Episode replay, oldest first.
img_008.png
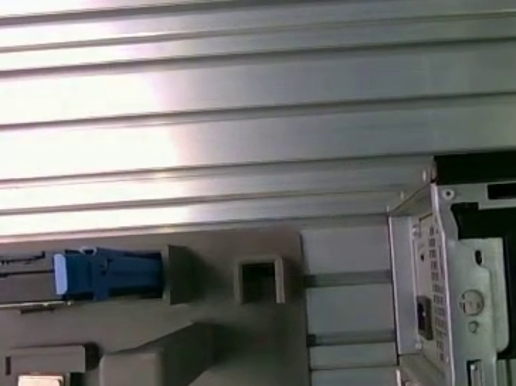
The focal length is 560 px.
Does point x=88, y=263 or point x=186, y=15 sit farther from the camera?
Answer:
Point x=186, y=15
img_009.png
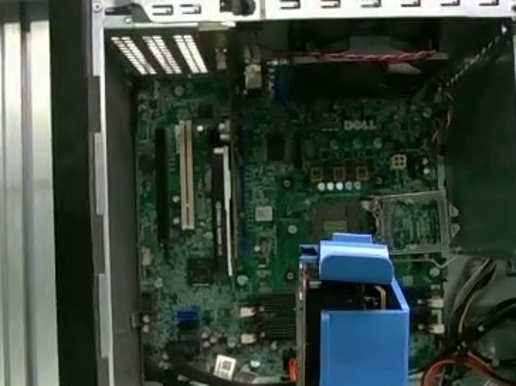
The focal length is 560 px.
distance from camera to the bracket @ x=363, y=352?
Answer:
0.121 m
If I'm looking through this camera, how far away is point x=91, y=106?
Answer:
0.312 m
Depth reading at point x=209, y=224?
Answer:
0.453 m
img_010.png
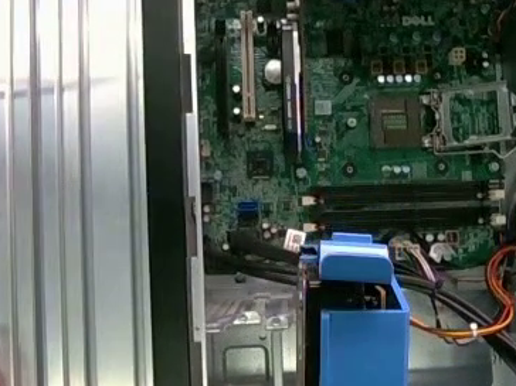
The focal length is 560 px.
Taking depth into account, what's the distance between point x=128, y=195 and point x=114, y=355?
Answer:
0.129 m
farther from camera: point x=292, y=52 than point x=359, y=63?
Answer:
No
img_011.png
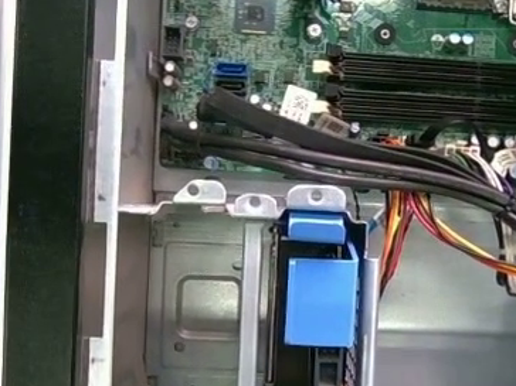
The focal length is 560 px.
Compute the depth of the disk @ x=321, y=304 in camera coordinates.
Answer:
0.165 m
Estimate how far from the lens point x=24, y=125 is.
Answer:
0.152 m
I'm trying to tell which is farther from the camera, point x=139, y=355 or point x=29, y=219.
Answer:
Point x=139, y=355
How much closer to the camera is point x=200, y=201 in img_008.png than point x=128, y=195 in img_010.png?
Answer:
0.071 m
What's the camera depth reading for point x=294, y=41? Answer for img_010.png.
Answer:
0.386 m
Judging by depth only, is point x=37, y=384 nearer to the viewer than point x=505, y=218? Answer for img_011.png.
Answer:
Yes
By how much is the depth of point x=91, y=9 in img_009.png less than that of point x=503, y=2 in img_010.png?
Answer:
0.123 m
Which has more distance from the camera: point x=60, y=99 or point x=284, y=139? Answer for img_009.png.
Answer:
Point x=284, y=139
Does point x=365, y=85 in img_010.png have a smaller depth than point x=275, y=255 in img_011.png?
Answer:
No
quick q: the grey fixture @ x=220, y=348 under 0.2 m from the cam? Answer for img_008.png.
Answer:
No
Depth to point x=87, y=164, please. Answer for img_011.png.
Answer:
0.155 m
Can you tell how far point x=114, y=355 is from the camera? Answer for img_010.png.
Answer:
0.457 m
